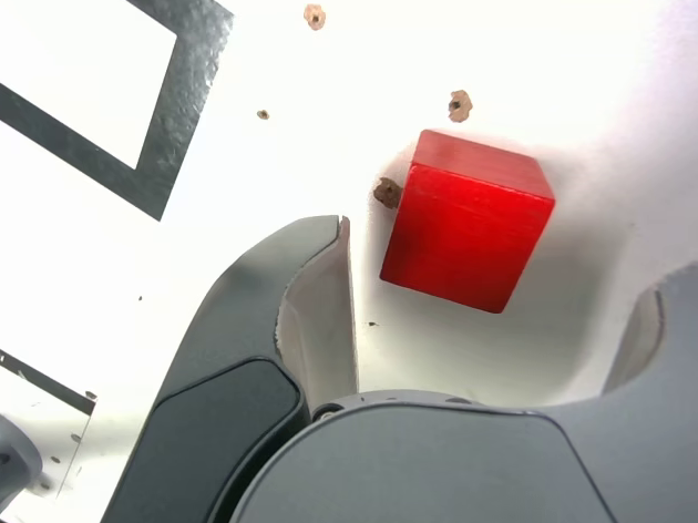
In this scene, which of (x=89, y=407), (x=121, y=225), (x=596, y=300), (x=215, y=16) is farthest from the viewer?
(x=89, y=407)

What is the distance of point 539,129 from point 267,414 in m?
0.13

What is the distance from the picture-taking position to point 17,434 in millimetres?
332

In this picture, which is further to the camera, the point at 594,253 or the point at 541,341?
the point at 541,341

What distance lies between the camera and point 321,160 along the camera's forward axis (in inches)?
6.46

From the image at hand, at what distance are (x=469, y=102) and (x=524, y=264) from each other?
5.7 centimetres

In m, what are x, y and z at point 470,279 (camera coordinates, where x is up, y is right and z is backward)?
(-0.006, 0.036, -0.131)

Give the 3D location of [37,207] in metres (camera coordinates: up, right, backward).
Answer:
(0.027, -0.154, -0.210)

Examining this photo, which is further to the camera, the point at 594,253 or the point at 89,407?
the point at 89,407

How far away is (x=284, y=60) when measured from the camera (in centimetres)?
14.9

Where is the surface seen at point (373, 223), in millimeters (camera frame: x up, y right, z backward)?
(15, 10, -173)

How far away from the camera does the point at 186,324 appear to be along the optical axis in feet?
0.75

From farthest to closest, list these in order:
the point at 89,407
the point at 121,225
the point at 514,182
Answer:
the point at 89,407, the point at 121,225, the point at 514,182

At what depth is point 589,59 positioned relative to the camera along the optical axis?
0.421ft

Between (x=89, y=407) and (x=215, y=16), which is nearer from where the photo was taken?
(x=215, y=16)

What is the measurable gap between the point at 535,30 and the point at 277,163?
0.322 ft

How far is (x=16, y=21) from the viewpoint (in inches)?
6.43

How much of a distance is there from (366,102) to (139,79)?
0.293 feet

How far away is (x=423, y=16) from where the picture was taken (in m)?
0.13

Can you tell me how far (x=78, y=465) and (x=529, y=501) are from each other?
1.327 feet

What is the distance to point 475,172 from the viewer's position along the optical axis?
0.399 ft

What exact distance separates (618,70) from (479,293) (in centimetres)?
7.8

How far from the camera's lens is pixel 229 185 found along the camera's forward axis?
0.18 meters
